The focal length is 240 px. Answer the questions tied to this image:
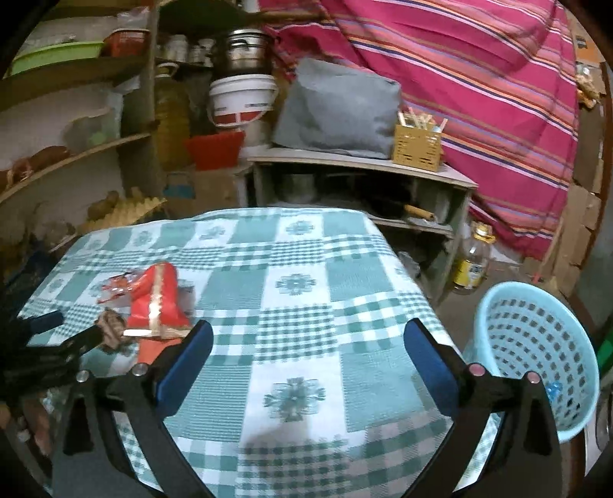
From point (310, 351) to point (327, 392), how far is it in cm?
4.7

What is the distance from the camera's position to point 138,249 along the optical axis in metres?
0.360

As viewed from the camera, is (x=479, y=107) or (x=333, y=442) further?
(x=479, y=107)

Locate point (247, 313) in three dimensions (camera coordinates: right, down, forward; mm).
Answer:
(-66, 69, 248)

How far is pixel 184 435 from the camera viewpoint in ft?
0.409

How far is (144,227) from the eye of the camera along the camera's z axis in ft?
1.350

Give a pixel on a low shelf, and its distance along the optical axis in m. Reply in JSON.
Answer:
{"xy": [360, 164], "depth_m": 0.661}

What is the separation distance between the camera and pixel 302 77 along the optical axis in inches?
26.88

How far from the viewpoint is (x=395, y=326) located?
0.227 metres

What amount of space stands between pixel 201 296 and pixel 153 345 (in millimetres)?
94

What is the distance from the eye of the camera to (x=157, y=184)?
719mm

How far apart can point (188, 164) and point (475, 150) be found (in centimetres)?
128.2

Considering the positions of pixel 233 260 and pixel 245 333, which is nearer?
pixel 245 333

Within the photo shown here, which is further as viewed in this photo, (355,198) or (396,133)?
(355,198)

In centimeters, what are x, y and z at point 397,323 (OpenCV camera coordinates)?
(9.6, 7.6, 23.1)

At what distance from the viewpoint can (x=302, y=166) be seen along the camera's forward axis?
862 millimetres

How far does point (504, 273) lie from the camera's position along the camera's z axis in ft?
3.577

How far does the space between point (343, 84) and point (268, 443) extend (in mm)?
885
